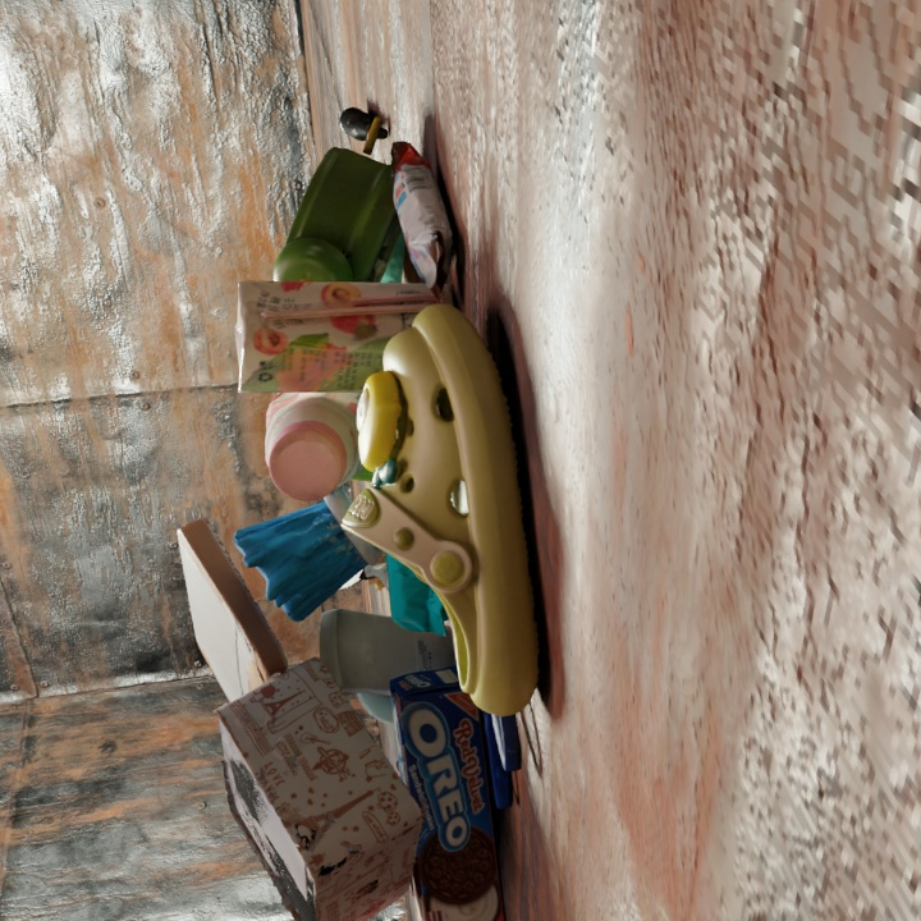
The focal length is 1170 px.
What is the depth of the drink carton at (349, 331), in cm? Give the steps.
Opposite edges: (237, 298), (437, 299)
True size across the line of sight ≈ 11.1 cm
Apparent size = √((437 − 237)² + (299 − 298)²) = 200 px
Distance = focal length × true size / apparent size = 1170 × 11.1 / 200 = 64.9 cm
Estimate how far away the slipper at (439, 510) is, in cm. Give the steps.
Opposite edges: (436, 302), (485, 713)
True size across the line of sight ≈ 18.7 cm
Apparent size = √((485 − 436)² + (713 − 302)²) = 414 px
Distance = focal length × true size / apparent size = 1170 × 18.7 / 414 = 52.8 cm
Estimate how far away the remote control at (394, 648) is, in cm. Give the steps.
Opposite edges: (319, 649), (453, 654)
True size across the line of sight ≈ 9.7 cm
Apparent size = √((453 − 319)² + (654 − 649)²) = 134 px
Distance = focal length × true size / apparent size = 1170 × 9.7 / 134 = 84.7 cm
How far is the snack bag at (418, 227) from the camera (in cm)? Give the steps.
Opposite edges: (399, 141), (440, 293)
True size across the line of sight ≈ 8.6 cm
Apparent size = √((440 − 399)² + (293 − 141)²) = 157 px
Distance = focal length × true size / apparent size = 1170 × 8.6 / 157 = 64.1 cm
